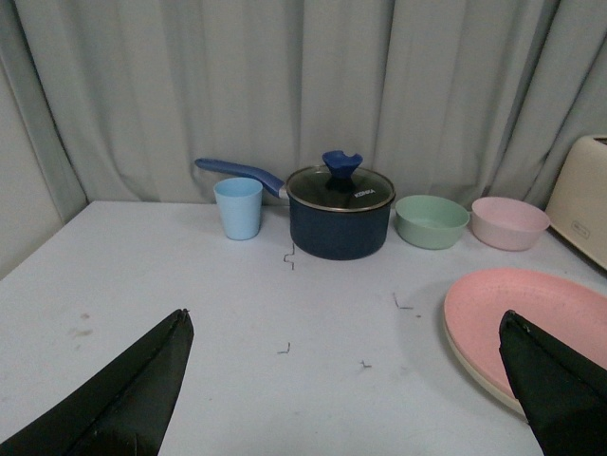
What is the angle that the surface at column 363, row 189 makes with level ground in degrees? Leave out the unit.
1
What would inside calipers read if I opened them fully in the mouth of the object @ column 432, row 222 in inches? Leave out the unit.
4
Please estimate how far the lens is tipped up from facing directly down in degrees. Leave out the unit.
59
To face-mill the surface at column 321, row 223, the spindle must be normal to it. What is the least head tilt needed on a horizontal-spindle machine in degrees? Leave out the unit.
7
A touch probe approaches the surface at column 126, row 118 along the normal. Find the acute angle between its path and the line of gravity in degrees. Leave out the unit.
85
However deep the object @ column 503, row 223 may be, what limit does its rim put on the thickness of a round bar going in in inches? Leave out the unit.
4
